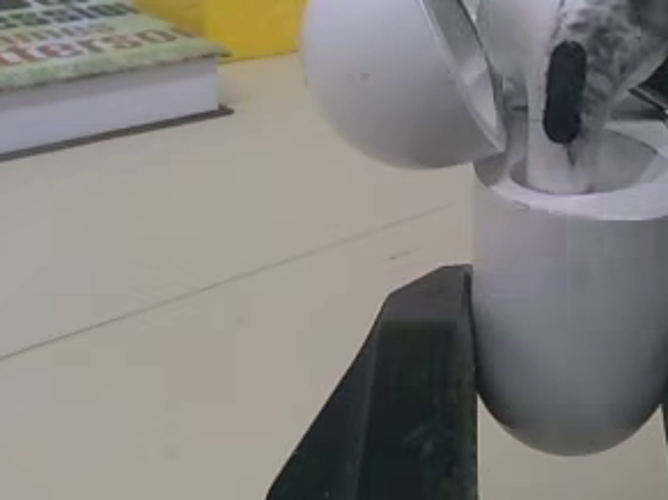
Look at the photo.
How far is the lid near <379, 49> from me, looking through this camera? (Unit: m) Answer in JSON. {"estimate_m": 0.066}
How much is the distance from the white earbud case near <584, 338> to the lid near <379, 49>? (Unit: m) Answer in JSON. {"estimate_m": 0.029}
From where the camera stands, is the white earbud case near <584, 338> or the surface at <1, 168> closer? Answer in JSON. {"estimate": "white earbud case near <584, 338>"}
